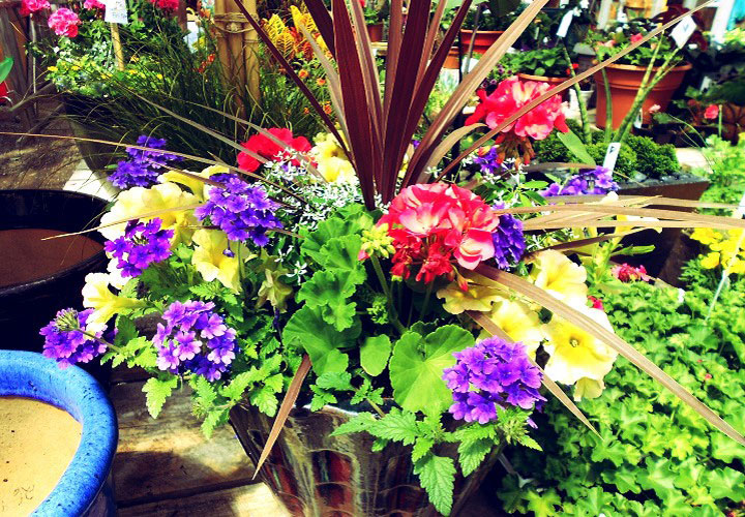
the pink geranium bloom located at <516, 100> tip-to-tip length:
0.11 m
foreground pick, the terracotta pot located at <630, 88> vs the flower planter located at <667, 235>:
the flower planter
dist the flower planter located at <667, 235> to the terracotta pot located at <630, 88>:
0.65 m
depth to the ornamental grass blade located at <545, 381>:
0.86 m
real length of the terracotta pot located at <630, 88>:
0.26 m
